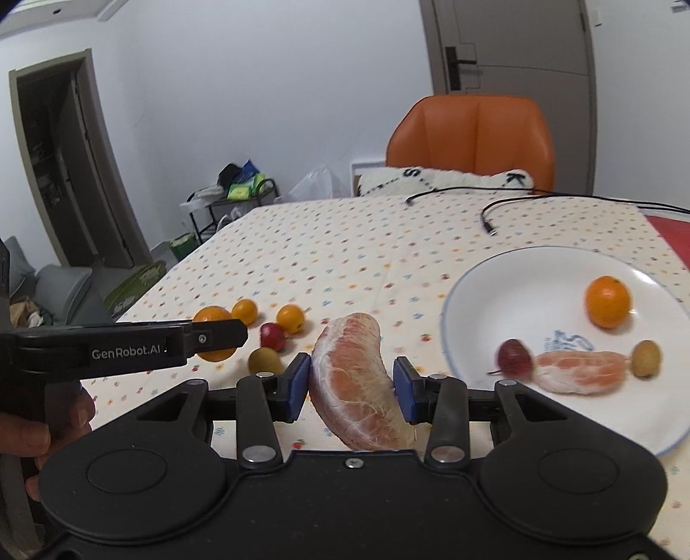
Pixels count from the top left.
What distance is the white plate at [496, 276] from the camera at (mm)?
=> Around 245 millimetres
From the camera's viewpoint, is the green fruit at [264, 361] closer in than the peeled pomelo segment at [356, 379]? Yes or no?
=> No
The red fruit at [273, 337] is how far from the camera (mm)?
=> Around 249 millimetres
